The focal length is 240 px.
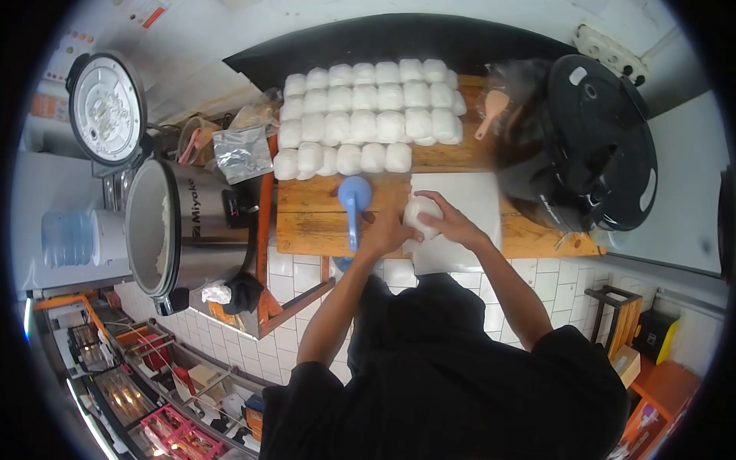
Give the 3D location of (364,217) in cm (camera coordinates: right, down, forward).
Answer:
(-1.1, -3.5, 67.4)

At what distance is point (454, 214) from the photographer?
1.468 feet

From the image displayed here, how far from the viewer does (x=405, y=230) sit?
461mm

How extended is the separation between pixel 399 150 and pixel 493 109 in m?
0.337

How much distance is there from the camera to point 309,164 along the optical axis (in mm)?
642

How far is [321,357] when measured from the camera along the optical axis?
368 mm

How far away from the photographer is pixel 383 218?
451 millimetres

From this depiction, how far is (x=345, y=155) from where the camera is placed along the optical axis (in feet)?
2.210

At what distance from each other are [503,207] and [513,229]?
0.245 ft

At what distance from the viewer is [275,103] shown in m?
0.735

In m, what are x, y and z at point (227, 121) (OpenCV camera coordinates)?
(-0.552, -0.416, 0.735)

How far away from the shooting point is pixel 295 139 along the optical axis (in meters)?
0.652

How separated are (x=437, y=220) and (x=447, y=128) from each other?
0.304 m

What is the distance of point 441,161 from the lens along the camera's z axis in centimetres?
65.0

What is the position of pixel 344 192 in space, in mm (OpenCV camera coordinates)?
(-67, -108, 671)
